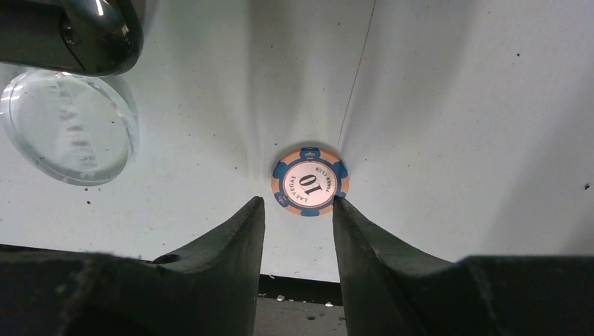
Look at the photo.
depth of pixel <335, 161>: 15.1 centimeters
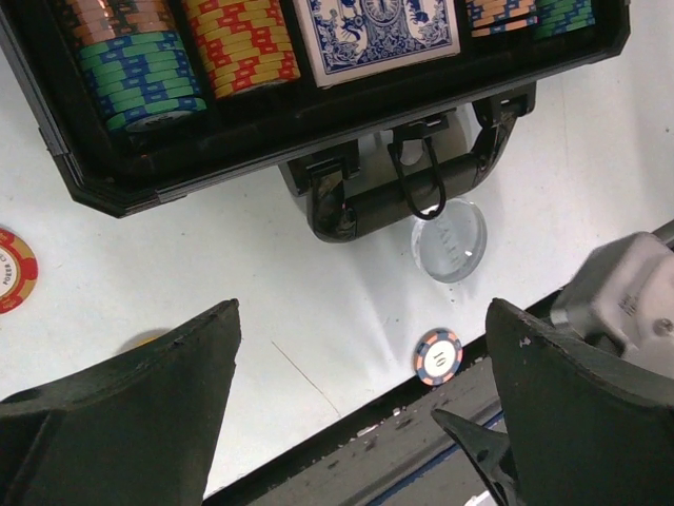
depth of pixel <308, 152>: 19.8 centimeters
